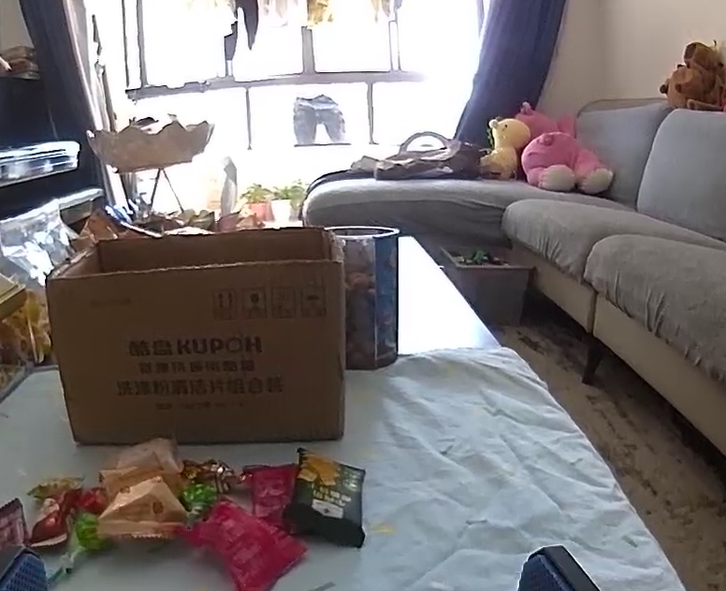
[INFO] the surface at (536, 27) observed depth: 273.5 cm.
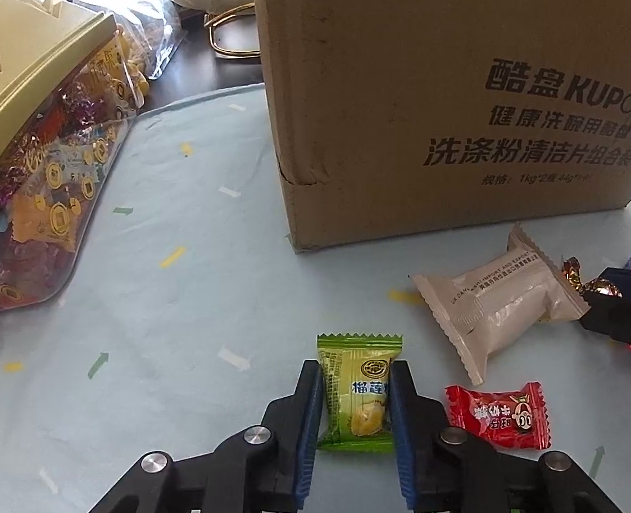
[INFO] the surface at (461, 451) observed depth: 6.6 cm.
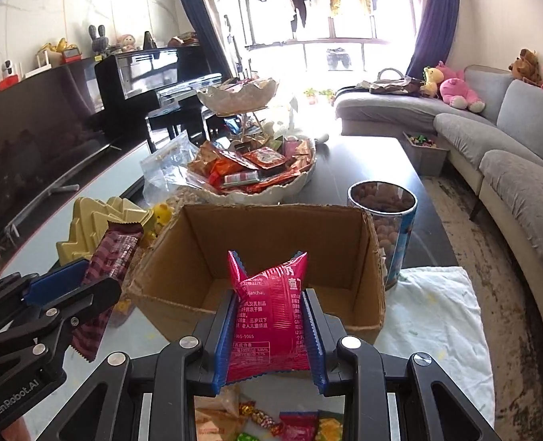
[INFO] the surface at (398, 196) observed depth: 31.6 cm.
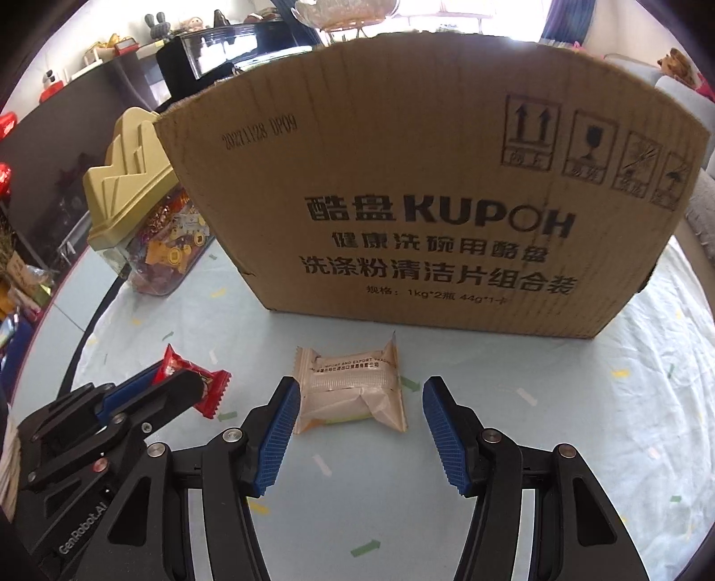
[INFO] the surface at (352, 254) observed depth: 12.1 cm.
